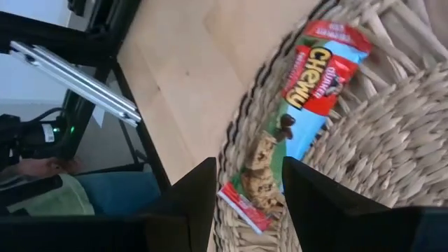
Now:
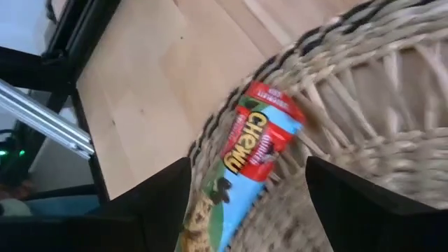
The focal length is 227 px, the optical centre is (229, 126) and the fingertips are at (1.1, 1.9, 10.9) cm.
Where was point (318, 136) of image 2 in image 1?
[380, 69]
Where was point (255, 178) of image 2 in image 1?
[319, 111]
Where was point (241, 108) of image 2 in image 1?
[301, 46]
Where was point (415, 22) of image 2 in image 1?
out of view
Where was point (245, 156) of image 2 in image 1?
[308, 91]
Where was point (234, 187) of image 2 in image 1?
[298, 123]
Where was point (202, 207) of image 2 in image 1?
[265, 146]
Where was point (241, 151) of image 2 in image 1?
[304, 86]
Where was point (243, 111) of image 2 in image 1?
[304, 49]
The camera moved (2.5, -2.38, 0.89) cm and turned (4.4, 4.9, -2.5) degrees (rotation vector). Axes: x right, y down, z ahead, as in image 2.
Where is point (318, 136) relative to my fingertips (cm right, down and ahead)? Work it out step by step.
Same point in image 1: (380, 69)
Lens distortion: small
Corrected for the turn = (380, 69) rotated by (-4.4, -4.9, 2.5) degrees = (353, 95)
Disparity in y = 95 - 136 = -41 px
Pixels from centre = 95 - 126 = -31 px
Depth = (focal length · move down - pixels from centre · move ahead) / disparity = (227 · (-2.38) - (-31) · 0.89) / (-41) = (-540.26 - (-27.59)) / (-41) = -512.67 / (-41) = 12.5 cm
Right of the camera = (x - centre x) · depth / focal length = (318 - 229) · 12.5 / 227 = 4.9 cm
Down from the camera = (y - centre y) · depth / focal length = (136 - 126) · 12.5 / 227 = 0.6 cm
Offset = (right, down, depth) - fingertips = (4.9, 0.6, 12.5) - (1.1, 1.9, 10.9) = (3.8, -1.3, 1.6) cm
Is that point where the fingertips would close? no
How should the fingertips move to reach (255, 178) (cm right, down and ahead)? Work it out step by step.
Same point in image 1: (319, 111)
Lens distortion: small
Corrected for the turn = (319, 111) rotated by (-4.4, -4.9, 2.5) degrees = (297, 132)
Disparity in y = 132 - 178 = -46 px
Pixels from centre = 132 - 126 = 6 px
Depth = (focal length · move down - pixels from centre · move ahead) / disparity = (227 · (-2.38) - 6 · 0.89) / (-46) = (-540.26 - 5.34) / (-46) = -545.6 / (-46) = 11.9 cm
Right of the camera = (x - centre x) · depth / focal length = (255 - 229) · 11.9 / 227 = 1.4 cm
Down from the camera = (y - centre y) · depth / focal length = (178 - 126) · 11.9 / 227 = 2.7 cm
Offset = (right, down, depth) - fingertips = (1.4, 2.7, 11.9) - (1.1, 1.9, 10.9) = (0.3, 0.8, 1.0) cm
Is that point where the fingertips would close? maybe
